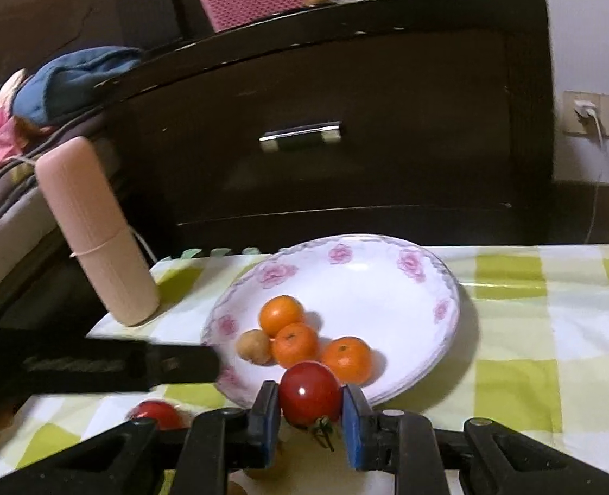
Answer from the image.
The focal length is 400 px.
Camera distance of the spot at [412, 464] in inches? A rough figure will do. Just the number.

3

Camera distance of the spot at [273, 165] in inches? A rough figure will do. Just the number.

19

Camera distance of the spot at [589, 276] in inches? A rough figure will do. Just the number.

10

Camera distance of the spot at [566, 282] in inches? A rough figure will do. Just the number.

10

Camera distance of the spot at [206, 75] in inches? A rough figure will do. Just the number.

17

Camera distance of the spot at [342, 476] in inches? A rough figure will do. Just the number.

8

